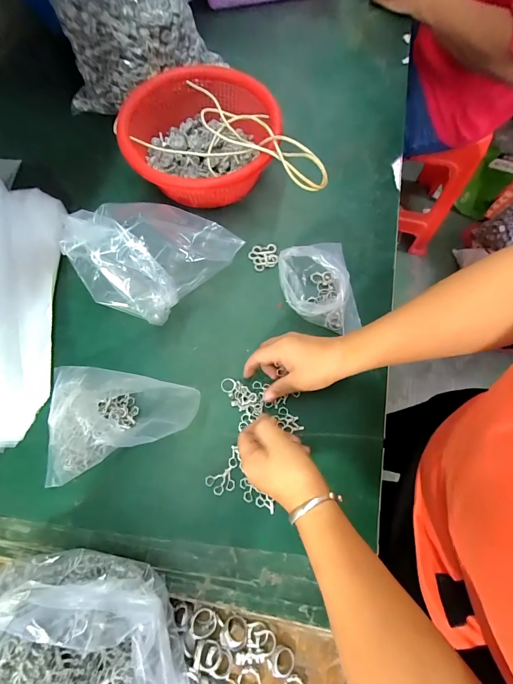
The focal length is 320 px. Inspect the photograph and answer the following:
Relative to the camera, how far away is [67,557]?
12.60 inches

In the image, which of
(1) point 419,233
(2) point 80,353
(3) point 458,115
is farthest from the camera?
(1) point 419,233

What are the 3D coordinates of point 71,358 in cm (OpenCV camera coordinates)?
(-25.1, 2.2, 42.8)

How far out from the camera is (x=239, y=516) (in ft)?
1.21

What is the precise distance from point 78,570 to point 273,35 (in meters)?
0.93

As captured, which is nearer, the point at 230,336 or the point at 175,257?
the point at 175,257

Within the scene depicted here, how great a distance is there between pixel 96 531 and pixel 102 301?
0.28m

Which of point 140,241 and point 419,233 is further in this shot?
point 419,233

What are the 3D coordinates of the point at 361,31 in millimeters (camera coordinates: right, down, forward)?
(207, -609, 621)

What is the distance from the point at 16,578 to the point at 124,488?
12.8cm

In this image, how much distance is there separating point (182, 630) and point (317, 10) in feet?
3.36

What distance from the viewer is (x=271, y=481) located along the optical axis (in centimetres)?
29.8

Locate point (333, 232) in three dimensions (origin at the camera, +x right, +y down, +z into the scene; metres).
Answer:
(0.120, -0.171, 0.492)

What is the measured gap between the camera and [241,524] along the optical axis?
1.199ft

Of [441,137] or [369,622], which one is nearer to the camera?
[369,622]

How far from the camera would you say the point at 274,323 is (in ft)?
1.47

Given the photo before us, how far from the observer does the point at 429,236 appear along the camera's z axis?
1.21 metres

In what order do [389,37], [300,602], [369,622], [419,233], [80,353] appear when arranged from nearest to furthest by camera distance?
1. [369,622]
2. [300,602]
3. [80,353]
4. [389,37]
5. [419,233]

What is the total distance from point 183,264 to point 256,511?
12.25 inches

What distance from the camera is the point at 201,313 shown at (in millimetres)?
445

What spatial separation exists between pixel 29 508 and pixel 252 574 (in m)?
0.27

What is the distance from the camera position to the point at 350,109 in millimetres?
547

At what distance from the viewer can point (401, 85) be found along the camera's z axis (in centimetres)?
56.3
